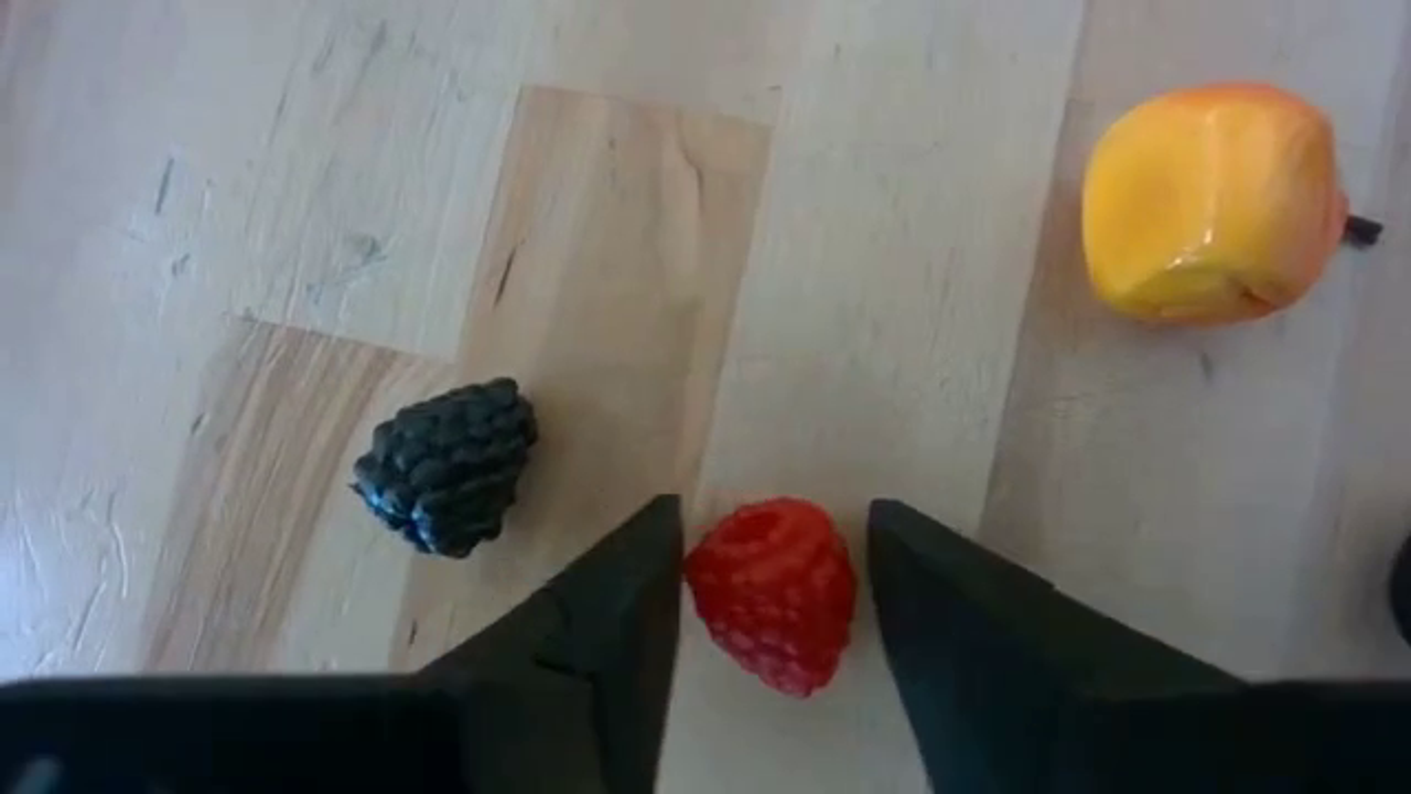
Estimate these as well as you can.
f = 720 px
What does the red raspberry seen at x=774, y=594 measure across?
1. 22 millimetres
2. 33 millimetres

1

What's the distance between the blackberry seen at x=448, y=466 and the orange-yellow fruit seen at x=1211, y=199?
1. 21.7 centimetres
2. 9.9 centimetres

2

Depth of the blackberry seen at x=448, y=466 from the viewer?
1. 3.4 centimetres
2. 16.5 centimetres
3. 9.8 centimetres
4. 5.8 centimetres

3

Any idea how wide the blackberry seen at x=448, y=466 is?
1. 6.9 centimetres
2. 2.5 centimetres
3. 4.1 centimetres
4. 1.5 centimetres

2

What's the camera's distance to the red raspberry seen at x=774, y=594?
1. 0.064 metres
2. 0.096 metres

2

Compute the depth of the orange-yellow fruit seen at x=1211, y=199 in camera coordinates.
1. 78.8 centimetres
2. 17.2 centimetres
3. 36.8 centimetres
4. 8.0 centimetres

4

